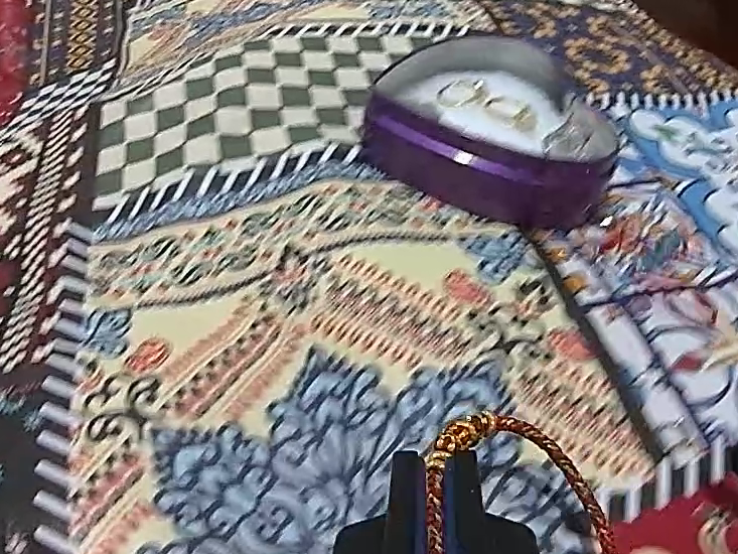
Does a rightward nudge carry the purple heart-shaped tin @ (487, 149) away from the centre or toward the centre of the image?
Away from the centre.
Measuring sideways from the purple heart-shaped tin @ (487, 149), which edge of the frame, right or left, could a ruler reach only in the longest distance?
Left.
